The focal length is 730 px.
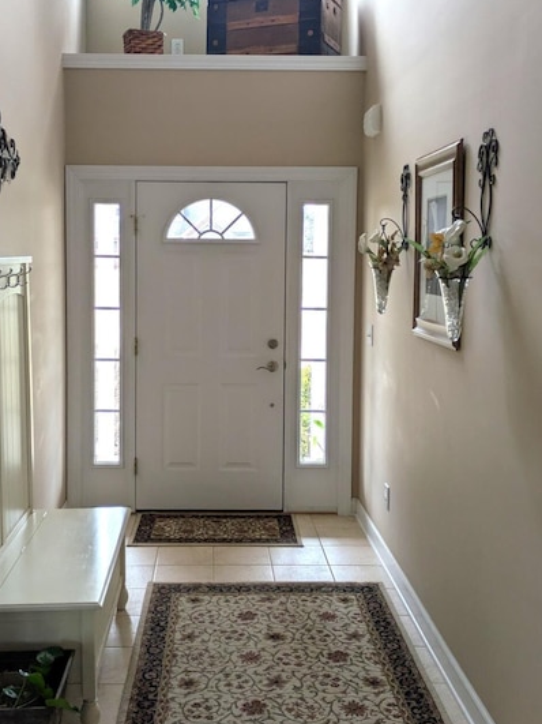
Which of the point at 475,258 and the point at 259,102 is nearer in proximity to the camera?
the point at 475,258

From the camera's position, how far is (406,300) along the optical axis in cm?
321

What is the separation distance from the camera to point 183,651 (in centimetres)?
288

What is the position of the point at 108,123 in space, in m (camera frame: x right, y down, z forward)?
(-0.91, -1.34, 3.96)

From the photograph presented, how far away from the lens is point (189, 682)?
2.69 metres

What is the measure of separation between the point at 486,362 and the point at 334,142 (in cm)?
220

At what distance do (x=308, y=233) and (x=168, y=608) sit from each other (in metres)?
2.15

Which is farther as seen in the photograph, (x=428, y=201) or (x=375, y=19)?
(x=375, y=19)

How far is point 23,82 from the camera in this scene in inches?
118

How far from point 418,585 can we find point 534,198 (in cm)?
179

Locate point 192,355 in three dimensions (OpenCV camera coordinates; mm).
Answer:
(-456, -44, 4219)

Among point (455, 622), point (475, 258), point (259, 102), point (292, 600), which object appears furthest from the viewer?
point (259, 102)

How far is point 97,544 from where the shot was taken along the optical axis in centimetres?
273

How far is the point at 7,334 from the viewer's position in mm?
2643

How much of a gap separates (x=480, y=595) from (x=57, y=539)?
1514 mm

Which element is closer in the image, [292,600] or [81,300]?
[292,600]

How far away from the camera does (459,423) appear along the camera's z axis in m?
2.57

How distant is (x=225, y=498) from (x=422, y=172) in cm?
230

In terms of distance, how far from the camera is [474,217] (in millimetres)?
2364

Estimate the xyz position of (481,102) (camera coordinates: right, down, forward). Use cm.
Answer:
(67, -82, 231)

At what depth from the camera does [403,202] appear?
323 centimetres

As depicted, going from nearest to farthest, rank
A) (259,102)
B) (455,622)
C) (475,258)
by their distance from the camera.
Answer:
(475,258)
(455,622)
(259,102)

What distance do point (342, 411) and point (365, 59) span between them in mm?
1980
